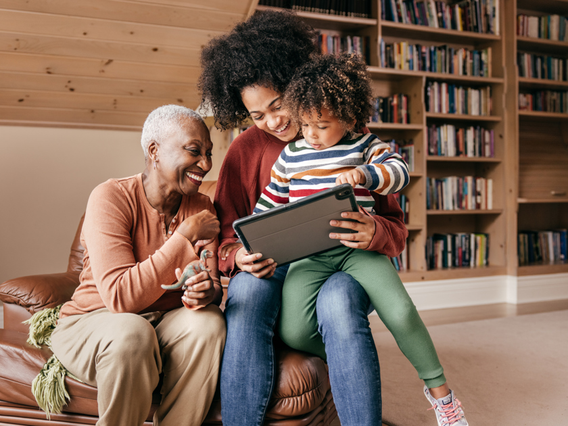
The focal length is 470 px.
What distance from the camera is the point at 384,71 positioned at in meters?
3.22

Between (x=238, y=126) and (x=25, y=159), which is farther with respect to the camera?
(x=25, y=159)

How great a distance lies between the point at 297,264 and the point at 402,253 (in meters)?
2.26

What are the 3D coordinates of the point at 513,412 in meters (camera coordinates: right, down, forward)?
(0.84, 0.73, 1.72)

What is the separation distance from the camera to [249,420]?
1110 mm

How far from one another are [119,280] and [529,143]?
3743 mm

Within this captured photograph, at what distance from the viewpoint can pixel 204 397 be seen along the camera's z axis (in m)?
1.13

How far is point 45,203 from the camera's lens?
314 centimetres

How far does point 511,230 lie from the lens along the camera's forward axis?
3572 mm

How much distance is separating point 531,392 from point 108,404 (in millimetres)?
1662

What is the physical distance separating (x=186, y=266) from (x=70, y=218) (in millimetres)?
2395

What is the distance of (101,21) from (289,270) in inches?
72.5

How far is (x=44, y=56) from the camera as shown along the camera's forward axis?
2549 millimetres

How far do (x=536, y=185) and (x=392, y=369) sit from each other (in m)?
2.55

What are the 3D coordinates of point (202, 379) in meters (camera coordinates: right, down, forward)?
(-0.20, 0.40, 1.14)

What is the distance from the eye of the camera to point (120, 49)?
8.48 feet

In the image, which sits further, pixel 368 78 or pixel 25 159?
pixel 25 159

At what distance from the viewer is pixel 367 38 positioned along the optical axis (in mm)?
3326

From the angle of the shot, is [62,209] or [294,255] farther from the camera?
[62,209]

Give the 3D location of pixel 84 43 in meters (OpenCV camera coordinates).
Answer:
(-1.06, -0.90, 2.50)

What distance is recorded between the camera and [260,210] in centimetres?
142

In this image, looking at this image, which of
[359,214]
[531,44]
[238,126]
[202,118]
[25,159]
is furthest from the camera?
[531,44]

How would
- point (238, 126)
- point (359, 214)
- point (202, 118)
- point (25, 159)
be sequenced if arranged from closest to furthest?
point (359, 214)
point (202, 118)
point (238, 126)
point (25, 159)
